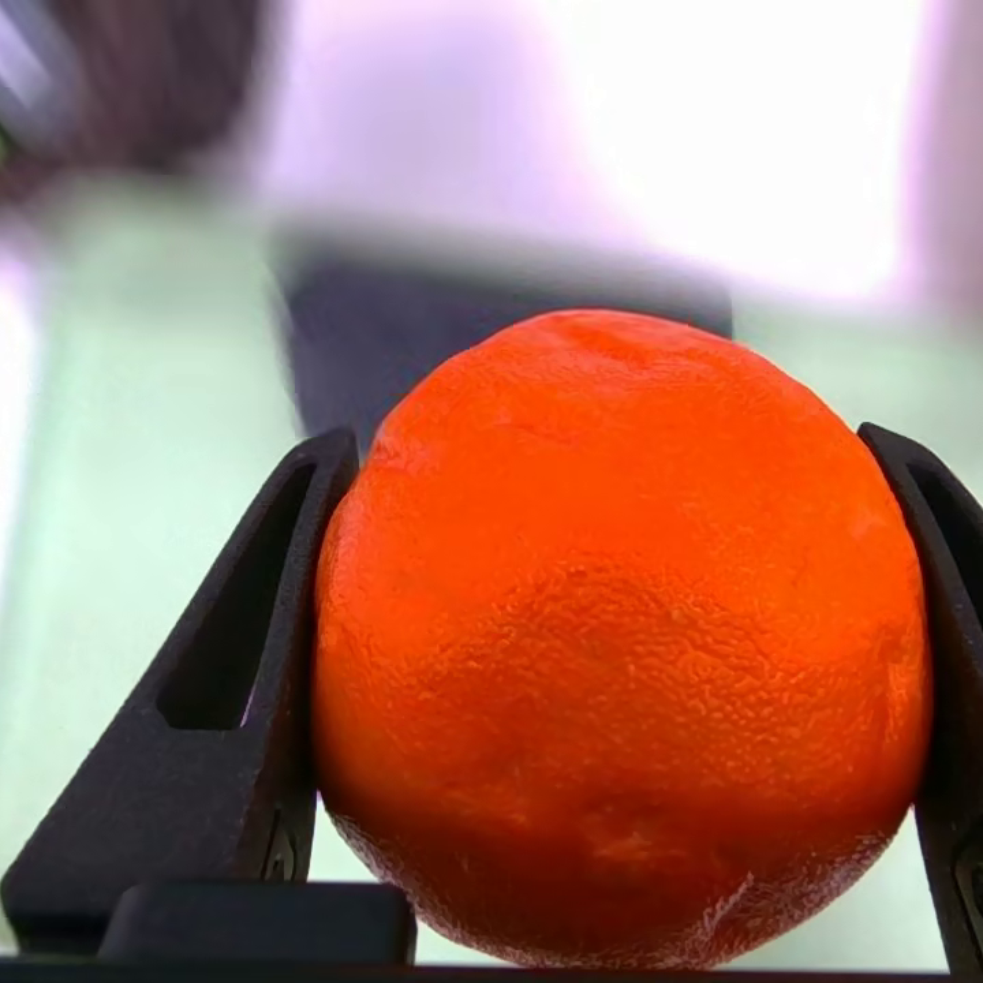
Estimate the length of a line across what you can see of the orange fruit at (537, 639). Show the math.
Physical size ≈ 6.0 cm
Edge pixels: (317, 639), (924, 639)
Size in pixels = 924 − 317 = 607 px
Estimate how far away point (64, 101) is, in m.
0.320
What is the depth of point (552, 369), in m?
0.092
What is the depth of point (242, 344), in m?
0.305
